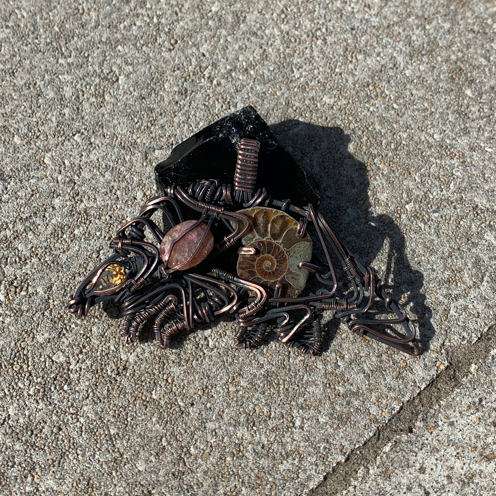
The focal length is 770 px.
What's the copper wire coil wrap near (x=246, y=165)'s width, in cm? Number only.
0.6
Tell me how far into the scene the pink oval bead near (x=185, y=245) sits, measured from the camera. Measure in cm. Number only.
20.3
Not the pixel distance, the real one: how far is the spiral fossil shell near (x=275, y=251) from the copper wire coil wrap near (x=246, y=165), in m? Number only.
0.024
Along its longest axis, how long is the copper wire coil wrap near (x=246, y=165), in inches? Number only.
0.6
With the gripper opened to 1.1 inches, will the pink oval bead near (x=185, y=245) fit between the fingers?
Yes.
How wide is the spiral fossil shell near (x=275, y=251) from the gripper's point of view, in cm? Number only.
2.1
